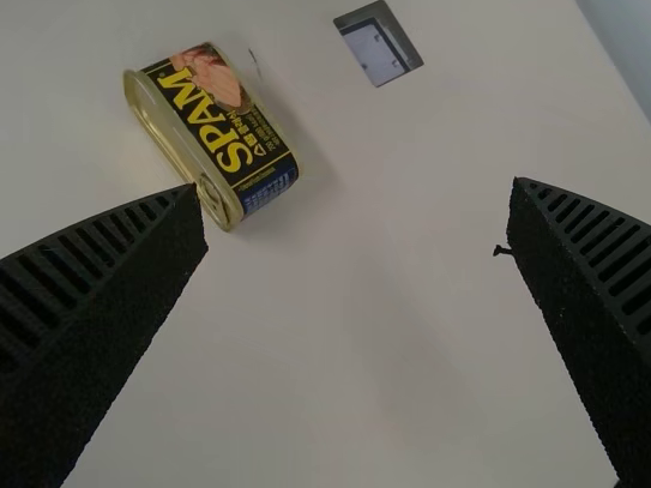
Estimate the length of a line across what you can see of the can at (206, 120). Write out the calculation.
Real span ~ 9.5 cm
Edge pixels: (161, 60), (267, 201)
Span in the image = sqrt((267 - 161)**2 + (201 - 60)**2) = 176 px
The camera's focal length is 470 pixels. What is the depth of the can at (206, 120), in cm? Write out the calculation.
Depth = focal length * real span / span in the image = 470 * 9.5 / 176 = 25.4 cm
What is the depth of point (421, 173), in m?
0.356
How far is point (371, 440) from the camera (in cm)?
30.1
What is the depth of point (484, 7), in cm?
41.6
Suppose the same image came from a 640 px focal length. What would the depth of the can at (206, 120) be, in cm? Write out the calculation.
Depth = focal length * real span / span in the image = 640 * 9.5 / 176 = 34.5 cm
